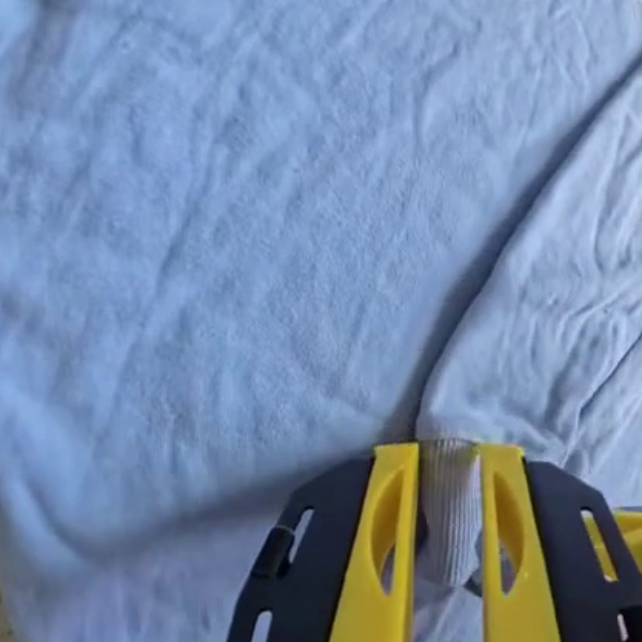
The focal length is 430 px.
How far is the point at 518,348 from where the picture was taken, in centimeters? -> About 18.3 cm.
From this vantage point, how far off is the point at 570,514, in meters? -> About 0.077 m.
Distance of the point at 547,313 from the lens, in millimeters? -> About 189 mm.
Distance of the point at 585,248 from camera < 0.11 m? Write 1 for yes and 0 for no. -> 0
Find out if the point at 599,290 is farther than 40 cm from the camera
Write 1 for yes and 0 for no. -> 0
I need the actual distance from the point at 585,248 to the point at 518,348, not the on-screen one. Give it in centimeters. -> About 6.9 cm.
